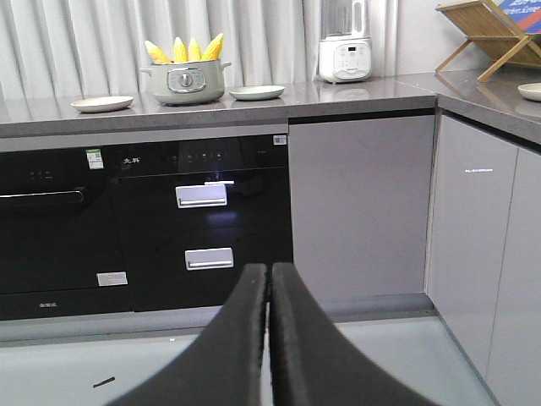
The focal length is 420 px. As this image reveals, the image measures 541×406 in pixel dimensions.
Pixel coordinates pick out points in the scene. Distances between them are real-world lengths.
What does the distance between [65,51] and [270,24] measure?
35.07 inches

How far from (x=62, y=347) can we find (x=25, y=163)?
0.691m

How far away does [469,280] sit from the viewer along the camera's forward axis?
1169 mm

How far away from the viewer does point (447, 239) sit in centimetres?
130.4

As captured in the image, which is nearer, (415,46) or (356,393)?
(356,393)

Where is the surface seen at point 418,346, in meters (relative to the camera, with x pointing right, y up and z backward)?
(0.488, -0.519, -1.404)

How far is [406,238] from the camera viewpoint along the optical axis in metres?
1.466

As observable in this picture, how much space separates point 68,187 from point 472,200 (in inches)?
47.92

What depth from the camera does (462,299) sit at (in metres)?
1.221

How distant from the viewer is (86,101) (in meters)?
1.461

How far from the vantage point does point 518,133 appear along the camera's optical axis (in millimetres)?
893

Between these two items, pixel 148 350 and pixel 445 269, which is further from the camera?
pixel 148 350

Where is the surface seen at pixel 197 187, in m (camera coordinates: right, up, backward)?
(-0.244, 0.009, -1.380)

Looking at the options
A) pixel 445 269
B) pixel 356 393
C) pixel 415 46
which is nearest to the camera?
pixel 356 393

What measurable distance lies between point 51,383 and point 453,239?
4.436 ft

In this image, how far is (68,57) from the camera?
1.827m

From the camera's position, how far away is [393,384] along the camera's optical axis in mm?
65
